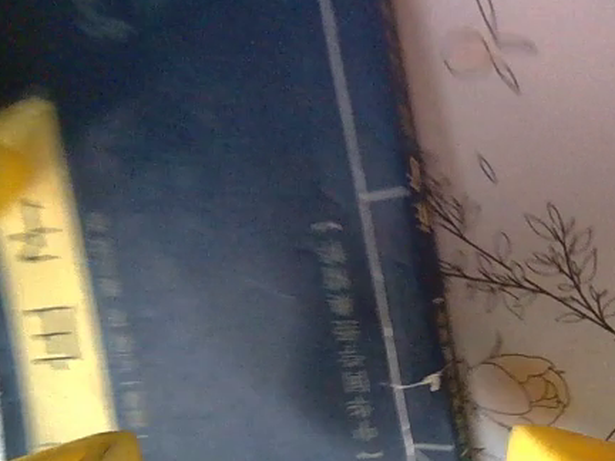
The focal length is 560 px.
<question>Which is farther out, the spot at pixel <161, 253> or the spot at pixel <333, 96>?</question>
<answer>the spot at pixel <161, 253></answer>
<question>How far does the camera sit from the spot at pixel <133, 326>, in mm? Roughly is fine. Spell it out.</question>
<answer>one hundred thirty-five millimetres</answer>
<question>How far off is the spot at pixel <289, 399> from whoever took this picture, in mm? Roughly is fine. Spell it out.</question>
<answer>one hundred eighteen millimetres</answer>
<question>distance camera the spot at pixel <271, 419>
In mm, please. Roughly is fine. Spell it out.</question>
<answer>one hundred twenty-one millimetres</answer>
<question>how far away is the spot at pixel <333, 96> from the spot at pixel <161, 253>
In mm, please. Roughly is fine. Spell it out.</question>
<answer>fifty-four millimetres</answer>
<question>If you measured straight from the spot at pixel <449, 271> to the spot at pixel <558, 278> with a ruler, what would you get, in mm? Roughly is fine. Spell it out.</question>
<answer>twenty millimetres</answer>
<question>Find the distance between the spot at pixel <558, 278> and the camera. In mm, please. Roughly is fine. Spell it out.</question>
<answer>one hundred one millimetres</answer>
